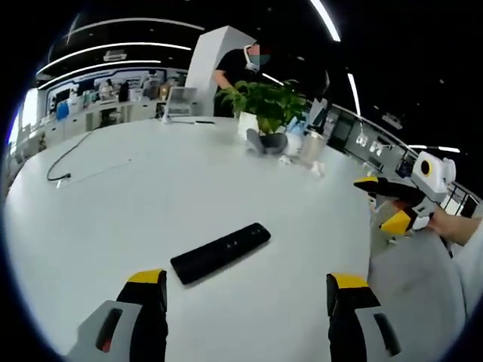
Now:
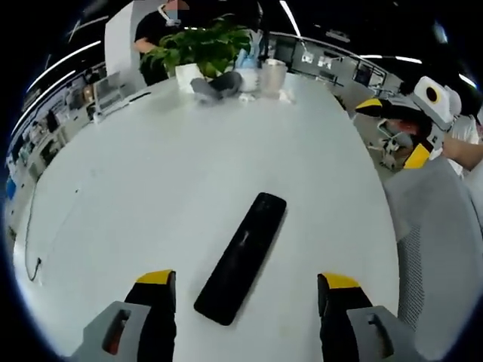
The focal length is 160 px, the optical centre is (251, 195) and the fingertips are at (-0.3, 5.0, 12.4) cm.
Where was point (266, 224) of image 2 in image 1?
[248, 241]
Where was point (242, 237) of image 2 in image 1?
[232, 243]
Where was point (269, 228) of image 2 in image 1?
[248, 246]
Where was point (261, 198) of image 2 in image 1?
[255, 226]
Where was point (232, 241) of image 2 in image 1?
[218, 240]
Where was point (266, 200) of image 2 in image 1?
[259, 229]
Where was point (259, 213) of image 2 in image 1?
[252, 235]
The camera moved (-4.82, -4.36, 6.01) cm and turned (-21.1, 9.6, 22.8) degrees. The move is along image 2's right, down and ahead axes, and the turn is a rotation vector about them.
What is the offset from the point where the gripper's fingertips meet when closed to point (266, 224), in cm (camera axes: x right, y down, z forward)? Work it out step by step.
Same point in image 1: (248, 241)
Lens distortion: small
Without the rotation = (248, 241) rotated by (21.1, -9.6, -22.8) degrees = (228, 185)
Parallax in y = 185 - 224 = -39 px
Pixels from centre = 185 - 195 = -10 px
Depth = (focal length * move down - pixels from centre * move ahead) / parallax = (160 * (-4.36) - (-10) * 6.01) / (-39) = (-697.6 - (-60.1)) / (-39) = -637.5 / (-39) = 16.3 cm
Right of the camera = (x - centre x) * depth / focal length = (266 - 251) * 16.3 / 160 = 1.5 cm
Down from the camera = (y - centre y) * depth / focal length = (224 - 195) * 16.3 / 160 = 3.0 cm
Offset = (right, down, depth) - fingertips = (1.5, 3.0, 16.3) - (-0.3, 5.0, 12.4) = (1.8, -2.0, 3.9) cm
Between the fingers? no
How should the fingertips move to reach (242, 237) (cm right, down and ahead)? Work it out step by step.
Same point in image 1: (232, 243)
Lens distortion: small
Without the rotation = (232, 243) rotated by (21.1, -9.6, -22.8) degrees = (214, 193)
Parallax in y = 193 - 237 = -44 px
Pixels from centre = 193 - 195 = -2 px
Depth = (focal length * move down - pixels from centre * move ahead) / parallax = (160 * (-4.36) - (-2) * 6.01) / (-44) = (-697.6 - (-12.02)) / (-44) = -685.58 / (-44) = 15.6 cm
Right of the camera = (x - centre x) * depth / focal length = (242 - 251) * 15.6 / 160 = -0.9 cm
Down from the camera = (y - centre y) * depth / focal length = (237 - 195) * 15.6 / 160 = 4.1 cm
Offset = (right, down, depth) - fingertips = (-0.9, 4.1, 15.6) - (-0.3, 5.0, 12.4) = (-0.6, -0.9, 3.2) cm
Between the fingers? no
